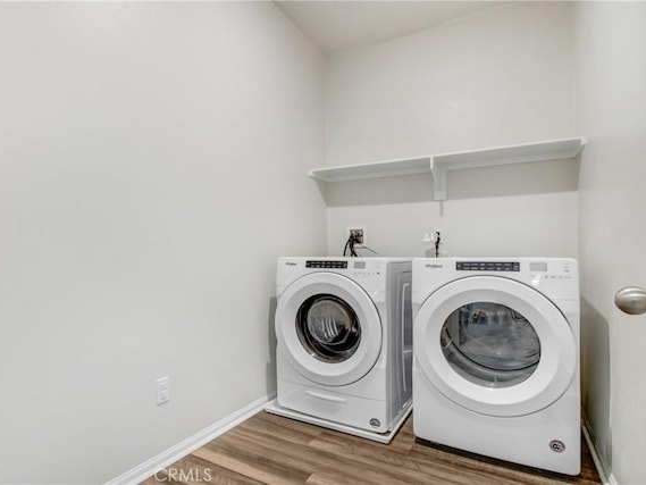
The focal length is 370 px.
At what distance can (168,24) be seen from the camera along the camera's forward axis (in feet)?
5.10

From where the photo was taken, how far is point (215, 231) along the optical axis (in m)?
1.75

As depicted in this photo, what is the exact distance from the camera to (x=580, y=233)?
199 centimetres

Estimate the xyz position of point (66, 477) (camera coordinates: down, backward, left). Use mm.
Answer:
(750, -1190, 820)

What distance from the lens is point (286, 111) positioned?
2.33 metres

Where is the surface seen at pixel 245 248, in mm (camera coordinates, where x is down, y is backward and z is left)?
(29, -1934, 400)

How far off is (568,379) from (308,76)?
2272 millimetres

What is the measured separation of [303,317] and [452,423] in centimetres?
83

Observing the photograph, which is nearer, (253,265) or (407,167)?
(253,265)

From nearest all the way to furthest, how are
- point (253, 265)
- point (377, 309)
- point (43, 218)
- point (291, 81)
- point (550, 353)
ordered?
1. point (43, 218)
2. point (550, 353)
3. point (377, 309)
4. point (253, 265)
5. point (291, 81)

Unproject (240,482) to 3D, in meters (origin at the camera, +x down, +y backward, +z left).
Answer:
(0.88, -1.37, 0.31)

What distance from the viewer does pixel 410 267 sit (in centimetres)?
197

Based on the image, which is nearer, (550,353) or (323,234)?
(550,353)

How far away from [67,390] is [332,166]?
6.74 ft

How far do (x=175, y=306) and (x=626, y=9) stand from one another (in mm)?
1846

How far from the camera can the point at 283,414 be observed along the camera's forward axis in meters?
1.90

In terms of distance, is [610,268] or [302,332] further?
[302,332]

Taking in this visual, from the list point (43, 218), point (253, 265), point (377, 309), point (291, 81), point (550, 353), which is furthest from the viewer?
point (291, 81)

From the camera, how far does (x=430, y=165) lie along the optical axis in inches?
87.3

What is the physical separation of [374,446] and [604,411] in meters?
0.91

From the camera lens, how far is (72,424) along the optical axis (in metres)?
1.21

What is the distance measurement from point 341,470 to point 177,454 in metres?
0.68

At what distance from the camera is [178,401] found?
1564mm
